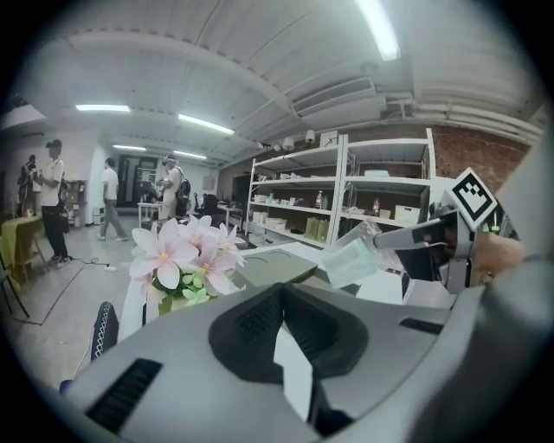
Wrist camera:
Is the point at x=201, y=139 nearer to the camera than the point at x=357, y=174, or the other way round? The point at x=357, y=174.
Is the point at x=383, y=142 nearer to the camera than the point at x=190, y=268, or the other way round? The point at x=190, y=268.
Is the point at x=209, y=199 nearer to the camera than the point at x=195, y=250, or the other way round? The point at x=195, y=250.
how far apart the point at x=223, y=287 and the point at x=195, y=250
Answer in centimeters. 5.2cm.
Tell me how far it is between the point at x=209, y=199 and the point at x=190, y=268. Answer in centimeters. 462.1cm.
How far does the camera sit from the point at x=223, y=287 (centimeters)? 13.2cm.
